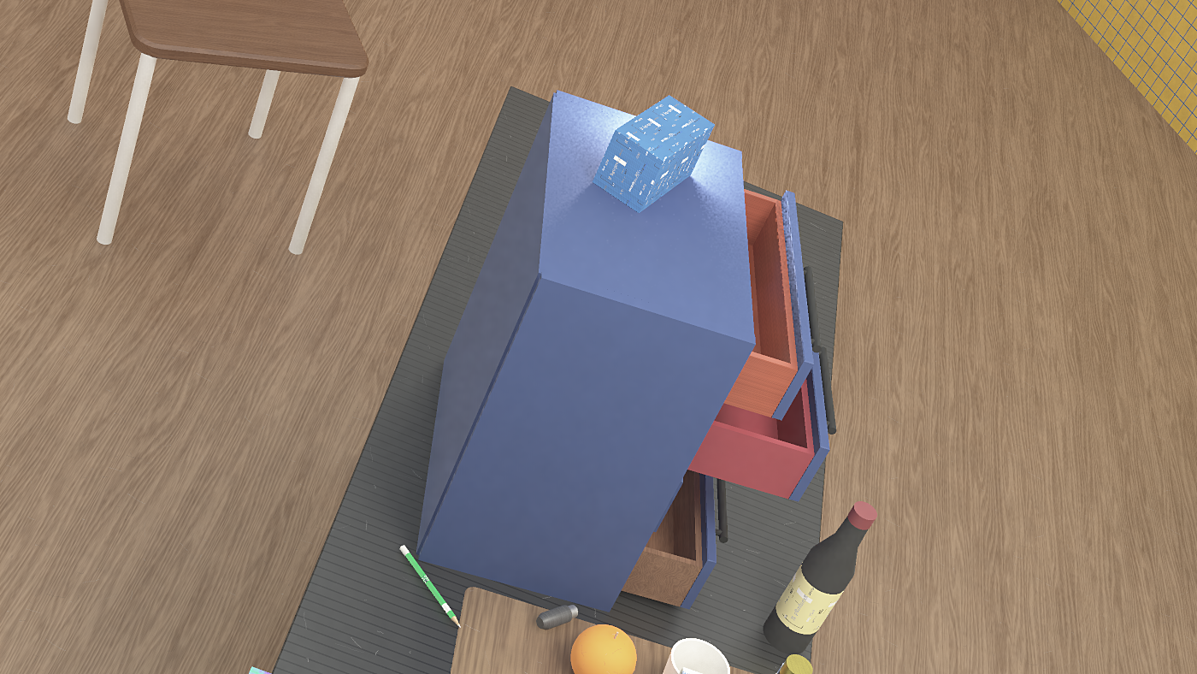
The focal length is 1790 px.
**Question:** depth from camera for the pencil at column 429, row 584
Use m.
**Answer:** 2.08

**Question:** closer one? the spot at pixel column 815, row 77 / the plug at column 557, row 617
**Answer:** plug at column 557, row 617

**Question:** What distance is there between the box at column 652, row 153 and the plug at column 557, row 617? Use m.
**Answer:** 0.55

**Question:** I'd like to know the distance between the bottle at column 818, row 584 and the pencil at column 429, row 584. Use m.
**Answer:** 0.46

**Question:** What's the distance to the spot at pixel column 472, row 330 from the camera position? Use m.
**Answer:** 2.22

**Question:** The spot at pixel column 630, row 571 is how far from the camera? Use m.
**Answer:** 2.12

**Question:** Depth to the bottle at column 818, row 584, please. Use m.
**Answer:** 2.14

